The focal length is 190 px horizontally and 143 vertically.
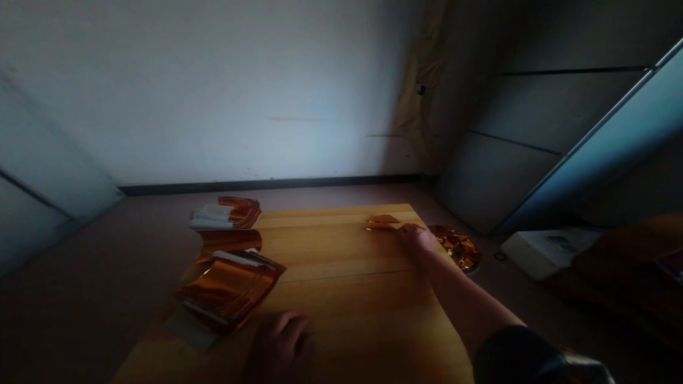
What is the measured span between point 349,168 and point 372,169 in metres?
0.211

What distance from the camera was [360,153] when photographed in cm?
158.1

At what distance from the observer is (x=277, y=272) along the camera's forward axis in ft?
1.313

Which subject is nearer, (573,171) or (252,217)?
(252,217)

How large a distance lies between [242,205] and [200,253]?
0.173 metres

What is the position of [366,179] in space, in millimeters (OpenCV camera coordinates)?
(238, -154, 1823)

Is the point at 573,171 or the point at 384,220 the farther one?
the point at 573,171

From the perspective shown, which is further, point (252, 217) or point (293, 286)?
point (252, 217)

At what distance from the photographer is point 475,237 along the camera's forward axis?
117.8 centimetres

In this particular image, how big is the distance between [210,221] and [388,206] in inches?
20.17

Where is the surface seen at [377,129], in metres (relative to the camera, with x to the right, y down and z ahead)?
(0.268, -0.615, 1.429)

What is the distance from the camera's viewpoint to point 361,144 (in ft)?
4.946

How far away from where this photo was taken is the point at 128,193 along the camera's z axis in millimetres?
1707

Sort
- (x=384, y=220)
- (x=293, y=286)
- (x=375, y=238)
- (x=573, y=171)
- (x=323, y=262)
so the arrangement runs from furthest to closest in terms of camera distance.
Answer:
1. (x=573, y=171)
2. (x=384, y=220)
3. (x=375, y=238)
4. (x=323, y=262)
5. (x=293, y=286)

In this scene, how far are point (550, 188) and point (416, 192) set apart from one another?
80.8 cm

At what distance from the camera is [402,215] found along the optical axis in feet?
2.010

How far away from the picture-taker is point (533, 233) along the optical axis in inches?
39.20

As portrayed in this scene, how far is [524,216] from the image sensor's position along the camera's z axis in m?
1.015

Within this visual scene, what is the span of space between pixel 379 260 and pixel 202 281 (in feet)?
1.229

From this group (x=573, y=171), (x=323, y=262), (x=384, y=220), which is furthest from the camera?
(x=573, y=171)

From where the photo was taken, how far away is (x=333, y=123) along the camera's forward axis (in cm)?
135.1

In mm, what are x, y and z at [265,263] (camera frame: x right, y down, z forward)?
(-153, 193, 399)

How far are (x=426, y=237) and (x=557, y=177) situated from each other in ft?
2.959
